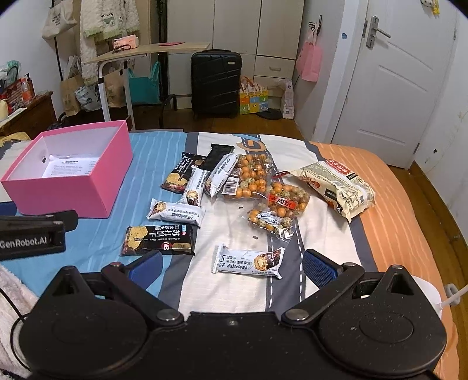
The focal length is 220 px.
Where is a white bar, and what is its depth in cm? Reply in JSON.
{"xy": [249, 262], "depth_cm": 30.0}
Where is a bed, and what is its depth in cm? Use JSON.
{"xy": [395, 234], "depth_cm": 36.1}
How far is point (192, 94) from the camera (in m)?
1.425
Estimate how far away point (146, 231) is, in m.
0.344
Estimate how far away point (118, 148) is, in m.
0.390
